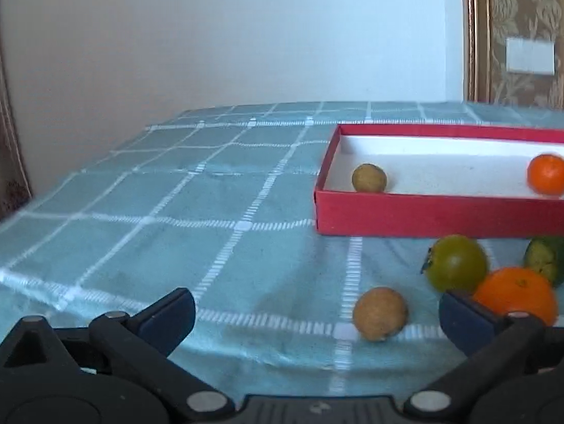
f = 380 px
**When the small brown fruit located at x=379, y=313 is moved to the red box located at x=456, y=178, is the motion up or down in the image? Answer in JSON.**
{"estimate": "up"}

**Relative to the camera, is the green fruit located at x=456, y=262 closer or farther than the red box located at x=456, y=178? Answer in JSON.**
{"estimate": "closer"}

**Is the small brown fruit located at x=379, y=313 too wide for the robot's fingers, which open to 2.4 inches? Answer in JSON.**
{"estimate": false}

